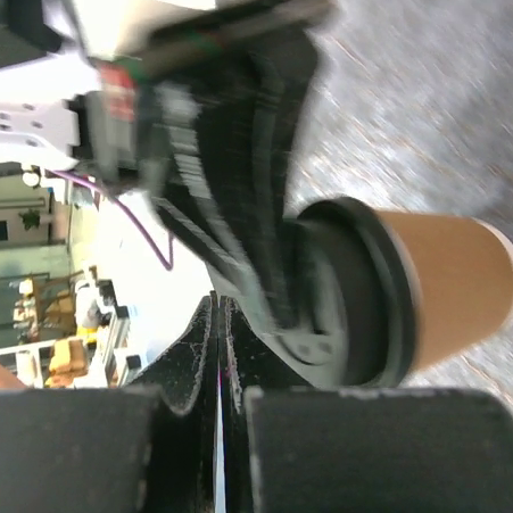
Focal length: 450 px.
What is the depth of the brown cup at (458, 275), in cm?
19.7
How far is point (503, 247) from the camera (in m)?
0.205
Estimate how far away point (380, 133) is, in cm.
27.9
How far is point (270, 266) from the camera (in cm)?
17.8
